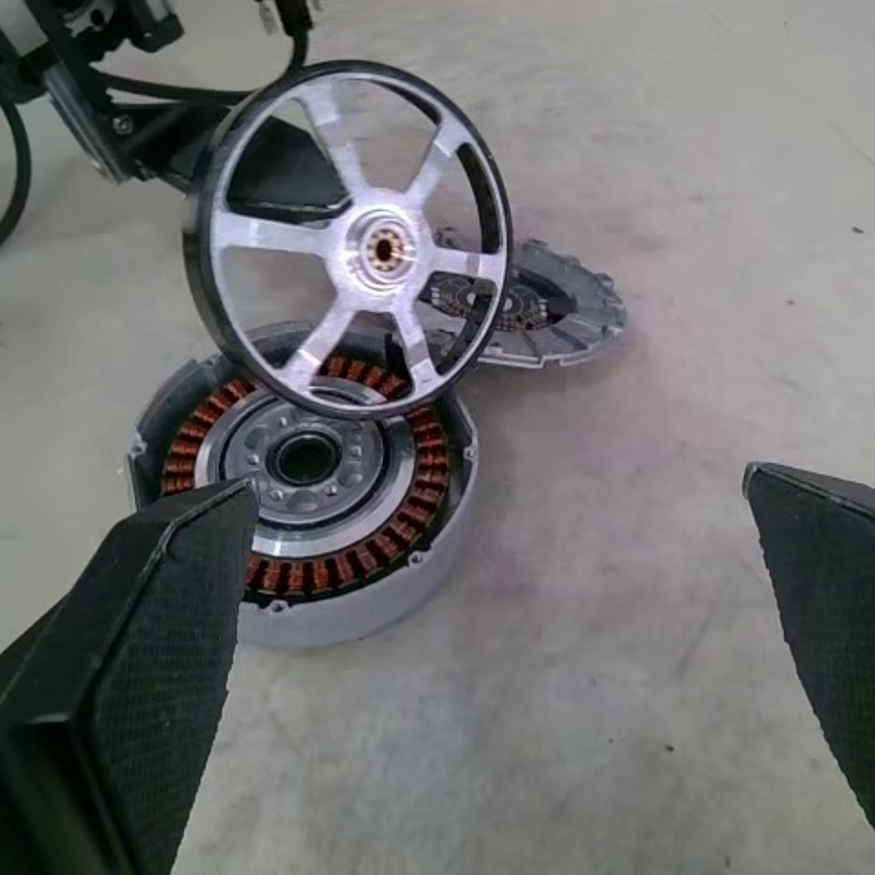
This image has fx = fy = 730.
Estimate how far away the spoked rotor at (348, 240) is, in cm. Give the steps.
Physical span ≈ 8.1 cm
Opposite edges: (348, 62), (348, 418)
Span in pixels = 418 − 62 = 356 px
Distance = focal length × physical span ÷ span in pixels = 730 × 8.1 ÷ 356 = 16.6 cm
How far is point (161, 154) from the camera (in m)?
0.184
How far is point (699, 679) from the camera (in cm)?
18.0
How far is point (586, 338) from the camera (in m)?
0.228
